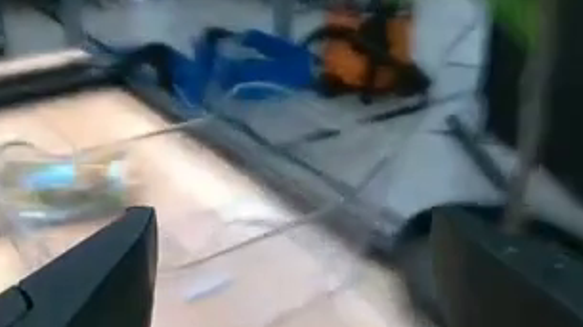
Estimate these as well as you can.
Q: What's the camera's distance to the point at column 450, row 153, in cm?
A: 247.7 cm
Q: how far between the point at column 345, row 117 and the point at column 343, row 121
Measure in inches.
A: 1.3 in
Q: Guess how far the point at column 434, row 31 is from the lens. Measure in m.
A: 3.936 m
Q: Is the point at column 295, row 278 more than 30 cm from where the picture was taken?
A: Yes
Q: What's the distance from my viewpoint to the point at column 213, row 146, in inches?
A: 25.3 in
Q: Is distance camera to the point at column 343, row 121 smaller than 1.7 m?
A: No
